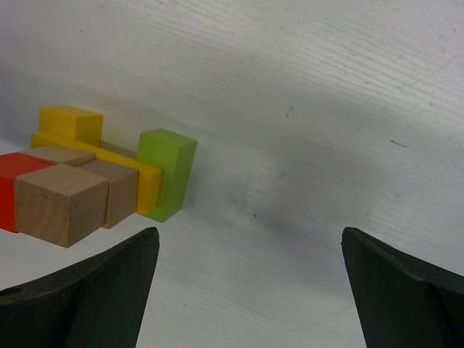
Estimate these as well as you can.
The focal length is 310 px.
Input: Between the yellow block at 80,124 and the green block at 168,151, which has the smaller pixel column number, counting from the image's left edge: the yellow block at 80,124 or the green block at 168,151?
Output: the yellow block
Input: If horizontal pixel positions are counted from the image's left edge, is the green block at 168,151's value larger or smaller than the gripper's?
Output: smaller
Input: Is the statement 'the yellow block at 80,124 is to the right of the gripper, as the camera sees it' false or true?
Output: false
